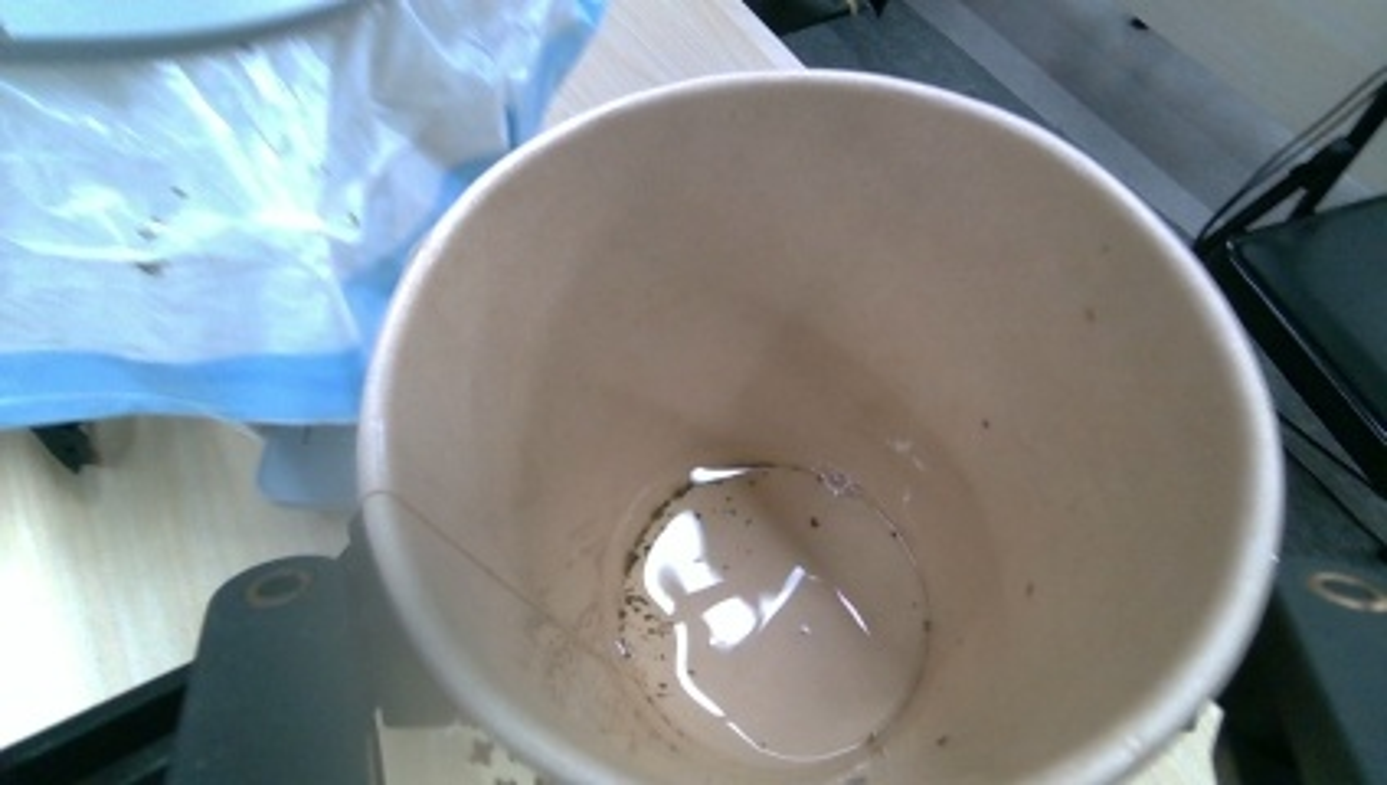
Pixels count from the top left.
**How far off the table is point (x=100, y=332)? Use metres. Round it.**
about 0.18 m

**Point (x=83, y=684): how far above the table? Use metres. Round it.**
about 0.00 m

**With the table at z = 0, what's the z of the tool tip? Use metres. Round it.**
about 0.23 m

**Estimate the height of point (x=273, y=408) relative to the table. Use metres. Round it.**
about 0.17 m

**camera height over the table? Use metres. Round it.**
about 0.33 m

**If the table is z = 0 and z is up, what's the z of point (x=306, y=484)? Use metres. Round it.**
about 0.03 m

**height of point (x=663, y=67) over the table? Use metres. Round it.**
about 0.00 m

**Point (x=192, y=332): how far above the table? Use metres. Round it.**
about 0.19 m

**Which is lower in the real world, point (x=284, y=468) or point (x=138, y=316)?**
point (x=284, y=468)

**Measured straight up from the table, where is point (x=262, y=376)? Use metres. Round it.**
about 0.18 m

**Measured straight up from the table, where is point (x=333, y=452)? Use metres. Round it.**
about 0.03 m

